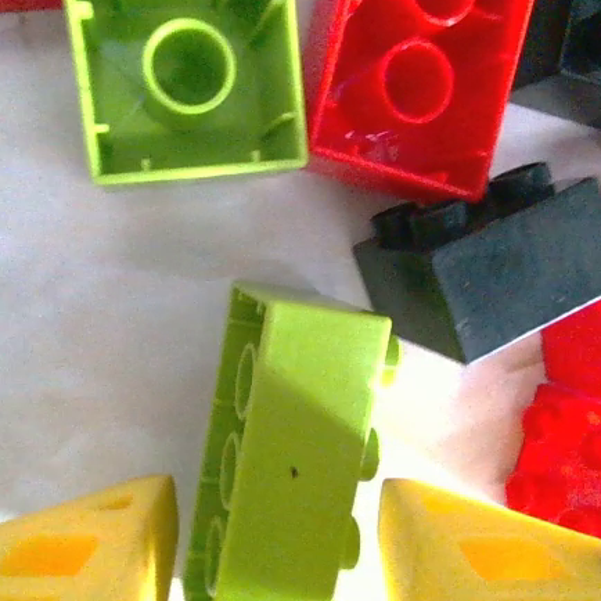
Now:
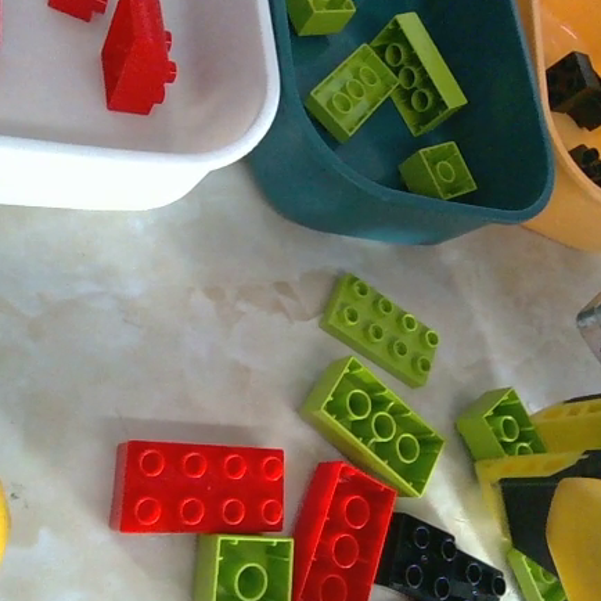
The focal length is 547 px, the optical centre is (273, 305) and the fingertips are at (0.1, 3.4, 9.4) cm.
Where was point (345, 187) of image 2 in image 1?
out of view
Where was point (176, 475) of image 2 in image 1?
out of view
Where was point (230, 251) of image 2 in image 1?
out of view
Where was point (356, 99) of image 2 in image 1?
out of view
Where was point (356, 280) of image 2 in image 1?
out of view
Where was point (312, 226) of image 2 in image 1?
out of view
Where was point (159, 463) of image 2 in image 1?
out of view
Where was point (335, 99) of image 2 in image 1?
out of view
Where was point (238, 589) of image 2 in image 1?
[158, 83]
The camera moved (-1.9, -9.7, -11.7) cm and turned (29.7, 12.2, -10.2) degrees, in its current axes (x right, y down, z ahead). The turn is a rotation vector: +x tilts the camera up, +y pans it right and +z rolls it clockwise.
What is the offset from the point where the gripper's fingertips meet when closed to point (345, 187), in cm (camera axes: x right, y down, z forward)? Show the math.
Match in image 1: out of view, so can't triangulate
Depth ≈ 22.5 cm
Right of the camera = (x − centre x) × depth / focal length = (345 − 273) × 22.5 / 547 = 3.0 cm
Down from the camera = (y − centre y) × depth / focal length = (187 − 305) × 22.5 / 547 = -4.9 cm
Offset = (right, down, depth) − fingertips = (3.0, -4.9, 22.5) − (0.1, 3.4, 9.4) = (2.9, -8.3, 13.1) cm
Between the fingers? no
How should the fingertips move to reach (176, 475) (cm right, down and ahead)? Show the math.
Match in image 1: out of view, so can't triangulate
Depth ≈ 19.8 cm
Right of the camera = (x − centre x) × depth / focal length = (176 − 273) × 19.8 / 547 = -3.5 cm
Down from the camera = (y − centre y) × depth / focal length = (475 − 305) × 19.8 / 547 = 6.2 cm
Offset = (right, down, depth) − fingertips = (-3.5, 6.2, 19.8) − (0.1, 3.4, 9.4) = (-3.6, 2.8, 10.4) cm
Between the fingers? no
